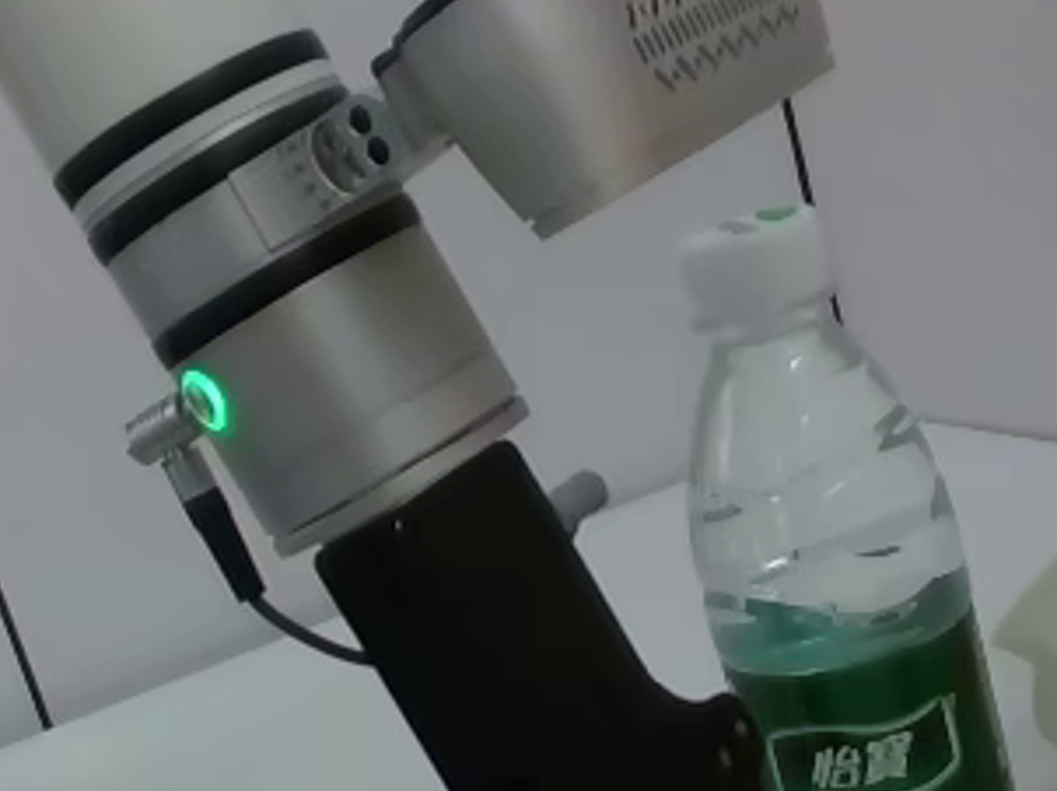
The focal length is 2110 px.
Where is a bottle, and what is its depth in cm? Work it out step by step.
Pixel: (824, 537)
Opposite edges: (711, 627), (963, 568)
Span in pixels = √((963 − 711)² + (627 − 568)²) = 259 px
Actual span ≈ 5.7 cm
Distance = focal length × actual span ÷ span in pixels = 2110 × 5.7 ÷ 259 = 46.4 cm
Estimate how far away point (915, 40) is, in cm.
87.3
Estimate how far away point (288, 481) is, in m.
0.379
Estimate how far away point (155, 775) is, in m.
0.803
